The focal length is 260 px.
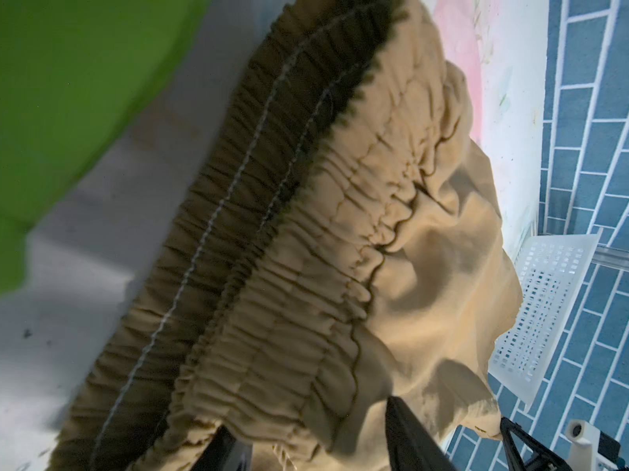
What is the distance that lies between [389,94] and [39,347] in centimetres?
11.7

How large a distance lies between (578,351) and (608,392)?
8.6 centimetres

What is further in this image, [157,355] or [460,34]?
[460,34]

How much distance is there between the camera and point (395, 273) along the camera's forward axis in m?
0.092

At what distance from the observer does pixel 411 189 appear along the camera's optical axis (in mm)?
85

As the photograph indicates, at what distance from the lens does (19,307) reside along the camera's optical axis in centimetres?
7.2

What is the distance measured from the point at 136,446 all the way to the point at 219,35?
136 mm

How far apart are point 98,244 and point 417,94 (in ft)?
0.324

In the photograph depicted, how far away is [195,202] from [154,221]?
0.014 m

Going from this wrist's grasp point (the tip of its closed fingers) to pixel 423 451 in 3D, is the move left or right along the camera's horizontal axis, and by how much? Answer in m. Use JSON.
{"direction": "right", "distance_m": 0.026}

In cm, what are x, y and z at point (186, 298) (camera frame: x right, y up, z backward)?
(-4.7, -2.2, -9.6)

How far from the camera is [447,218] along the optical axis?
106 mm

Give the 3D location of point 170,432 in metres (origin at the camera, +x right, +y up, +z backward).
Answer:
(-0.044, -0.057, -0.079)

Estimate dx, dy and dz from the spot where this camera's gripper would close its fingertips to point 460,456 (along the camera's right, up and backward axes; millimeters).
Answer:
(378, -480, -553)

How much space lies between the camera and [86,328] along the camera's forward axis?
83 millimetres

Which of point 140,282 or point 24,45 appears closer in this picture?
point 24,45

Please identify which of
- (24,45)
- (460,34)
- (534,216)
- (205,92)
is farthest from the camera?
(534,216)

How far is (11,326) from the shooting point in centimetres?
7.2

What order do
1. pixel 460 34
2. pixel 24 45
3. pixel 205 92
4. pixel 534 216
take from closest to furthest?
pixel 24 45
pixel 205 92
pixel 460 34
pixel 534 216

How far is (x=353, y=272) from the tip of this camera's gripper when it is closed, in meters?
0.047

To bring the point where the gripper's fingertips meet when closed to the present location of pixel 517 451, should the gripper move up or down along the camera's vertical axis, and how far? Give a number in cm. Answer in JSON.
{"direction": "down", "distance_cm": 24.7}

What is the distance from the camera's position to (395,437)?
0.079 meters

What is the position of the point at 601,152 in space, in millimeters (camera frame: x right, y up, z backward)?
(462, 125, -423)

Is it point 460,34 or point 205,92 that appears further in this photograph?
point 460,34

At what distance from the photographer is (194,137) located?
0.294 feet

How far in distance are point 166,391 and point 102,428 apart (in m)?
0.021

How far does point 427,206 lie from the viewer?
0.302ft
